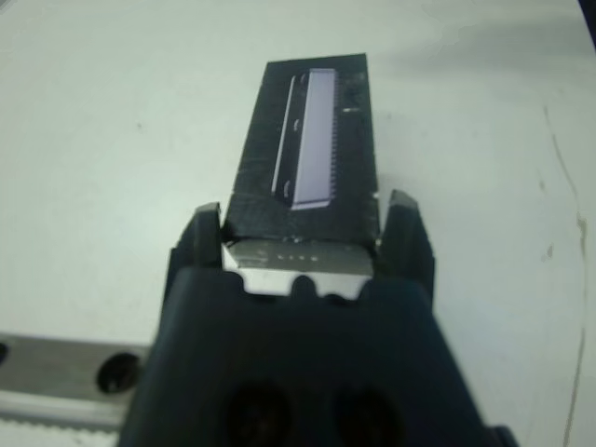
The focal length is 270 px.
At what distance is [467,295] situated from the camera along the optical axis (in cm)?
16.9

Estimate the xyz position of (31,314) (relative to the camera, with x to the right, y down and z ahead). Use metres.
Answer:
(-0.188, 0.067, 0.202)

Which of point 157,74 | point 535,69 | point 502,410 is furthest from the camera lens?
point 157,74

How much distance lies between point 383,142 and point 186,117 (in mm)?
182

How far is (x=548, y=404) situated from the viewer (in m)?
0.142

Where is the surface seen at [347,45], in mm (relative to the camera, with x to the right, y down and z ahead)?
(67, -182, 277)

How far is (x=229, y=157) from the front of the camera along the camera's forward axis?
0.778ft

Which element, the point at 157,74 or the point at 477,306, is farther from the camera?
the point at 157,74

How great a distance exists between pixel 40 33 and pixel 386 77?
47.6cm

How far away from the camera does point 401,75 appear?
0.250 m

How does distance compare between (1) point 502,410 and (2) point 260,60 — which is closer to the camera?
(1) point 502,410

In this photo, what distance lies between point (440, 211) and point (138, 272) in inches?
8.77

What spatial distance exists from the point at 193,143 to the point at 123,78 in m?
0.140

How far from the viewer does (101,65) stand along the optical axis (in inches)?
12.55

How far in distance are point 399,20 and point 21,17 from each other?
0.563 m

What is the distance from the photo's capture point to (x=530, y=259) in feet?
0.566

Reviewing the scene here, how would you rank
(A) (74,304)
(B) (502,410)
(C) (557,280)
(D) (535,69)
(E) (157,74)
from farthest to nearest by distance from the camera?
(E) (157,74) → (D) (535,69) → (A) (74,304) → (C) (557,280) → (B) (502,410)

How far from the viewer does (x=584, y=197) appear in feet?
0.599

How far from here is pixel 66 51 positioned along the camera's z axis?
1.127ft

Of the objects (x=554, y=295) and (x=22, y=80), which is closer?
(x=554, y=295)

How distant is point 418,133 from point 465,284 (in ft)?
0.400

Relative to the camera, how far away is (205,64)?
29.4cm

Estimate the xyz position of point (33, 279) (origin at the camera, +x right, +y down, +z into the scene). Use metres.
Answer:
(-0.196, 0.043, 0.214)
